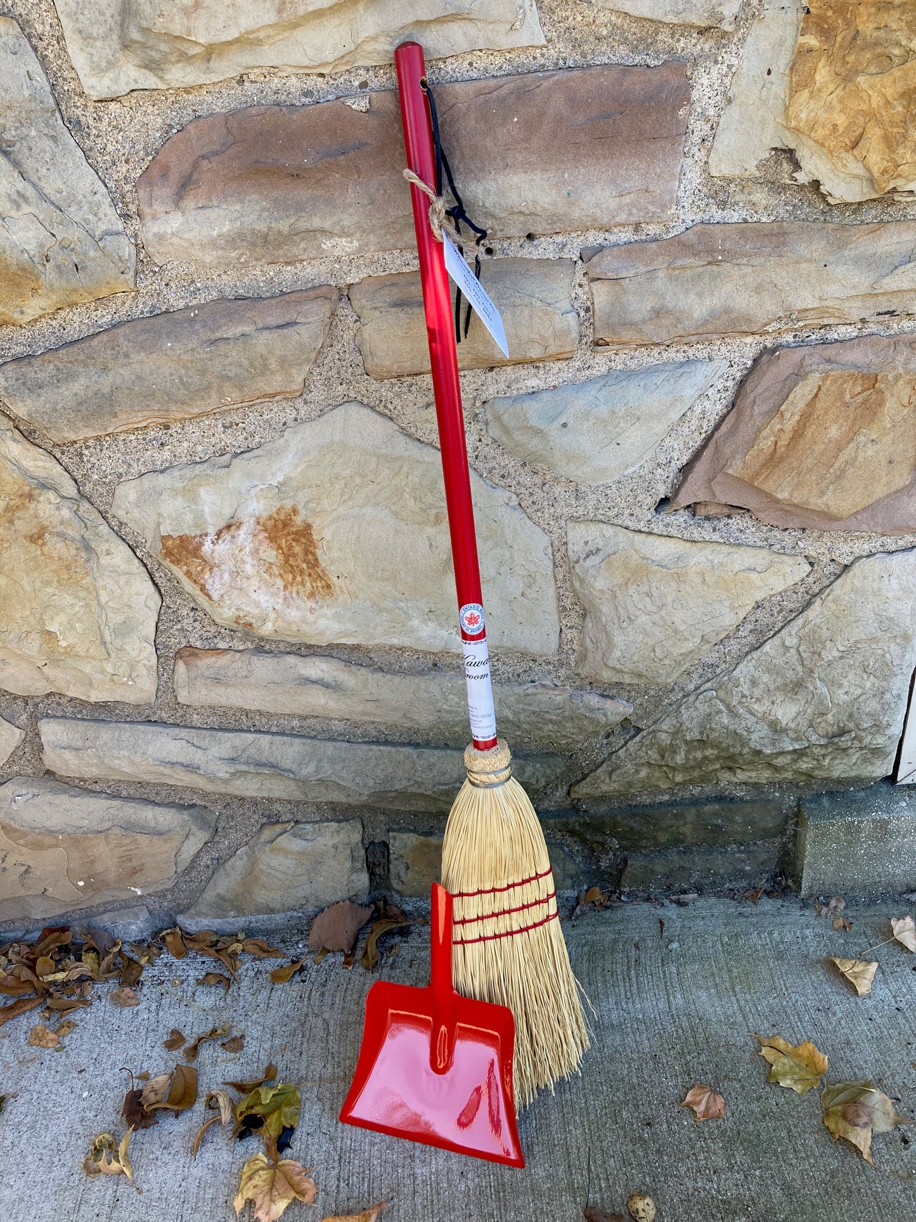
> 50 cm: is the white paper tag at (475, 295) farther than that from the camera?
Yes
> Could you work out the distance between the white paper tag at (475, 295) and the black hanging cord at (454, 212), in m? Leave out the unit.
0.086
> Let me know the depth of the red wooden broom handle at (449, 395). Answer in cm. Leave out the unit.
91.8
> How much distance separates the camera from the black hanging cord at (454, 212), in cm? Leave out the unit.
92.4
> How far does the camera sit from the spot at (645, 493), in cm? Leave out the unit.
102.7
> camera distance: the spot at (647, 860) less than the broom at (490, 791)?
No
